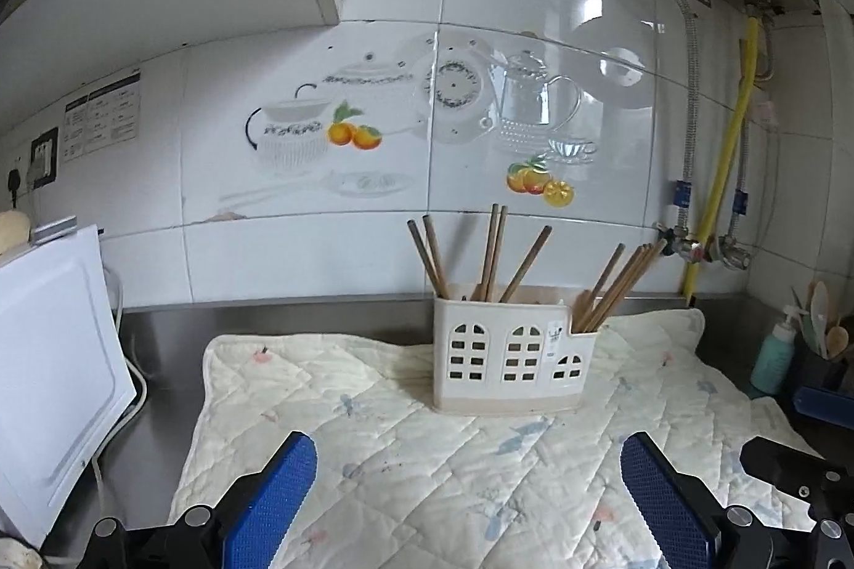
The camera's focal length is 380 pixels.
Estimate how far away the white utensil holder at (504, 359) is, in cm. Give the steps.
Real span ≈ 18.8 cm
Edges: (433, 348), (592, 353)
Span in pixels = sqrt((592 - 433)^2 + (353 - 348)^2) = 159 px
Depth = focal length * real span / span in pixels = 380 * 18.8 / 159 = 44.9 cm
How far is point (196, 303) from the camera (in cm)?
42.0
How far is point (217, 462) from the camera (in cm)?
31.4
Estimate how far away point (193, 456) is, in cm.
31.3
